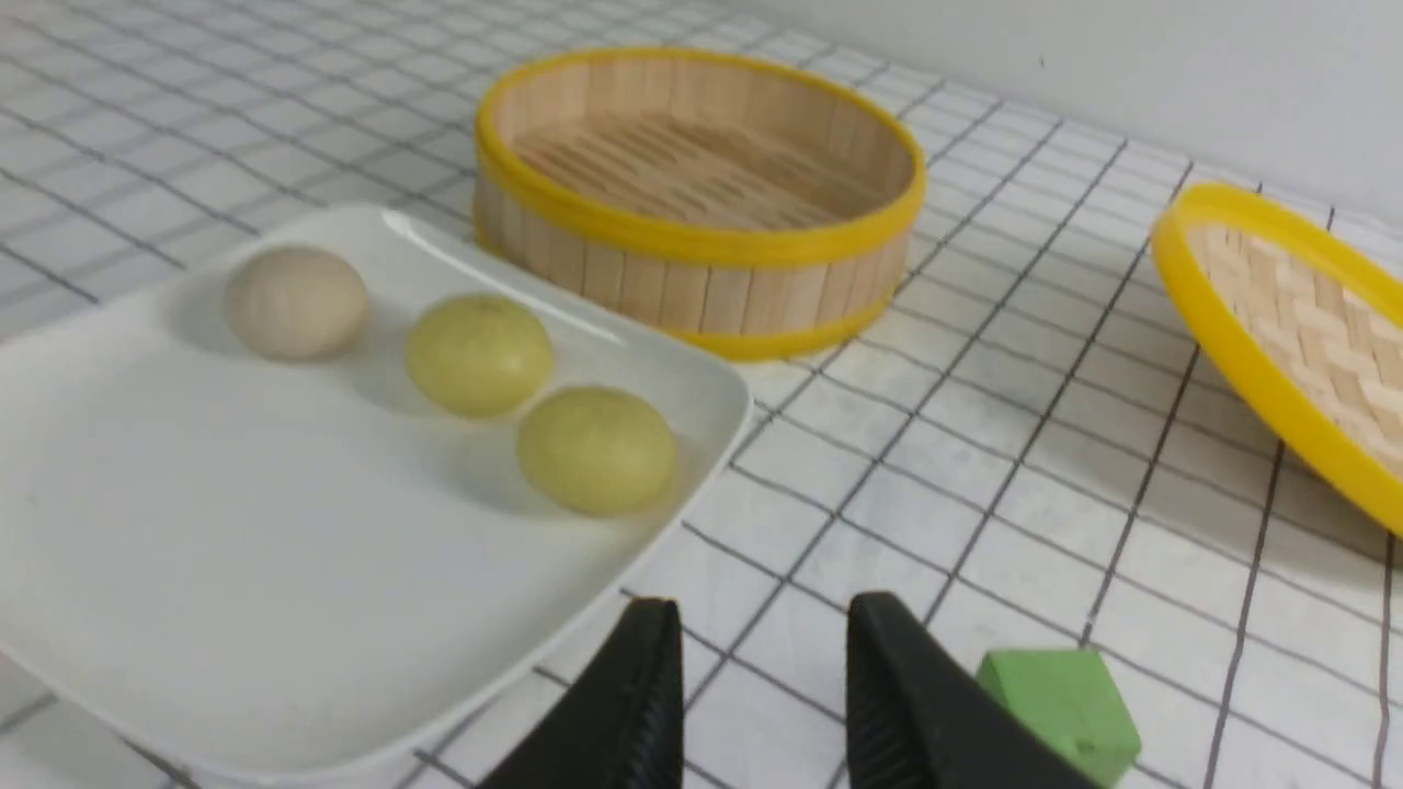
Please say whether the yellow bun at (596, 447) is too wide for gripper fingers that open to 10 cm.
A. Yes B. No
B. No

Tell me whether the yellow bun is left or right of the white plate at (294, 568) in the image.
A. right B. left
A. right

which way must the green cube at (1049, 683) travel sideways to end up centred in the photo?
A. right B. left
B. left

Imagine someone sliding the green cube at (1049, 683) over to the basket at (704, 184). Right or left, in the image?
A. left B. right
A. left

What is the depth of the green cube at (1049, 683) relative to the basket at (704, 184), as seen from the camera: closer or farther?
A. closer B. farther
A. closer

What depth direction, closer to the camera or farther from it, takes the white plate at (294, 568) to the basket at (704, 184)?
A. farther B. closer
A. farther

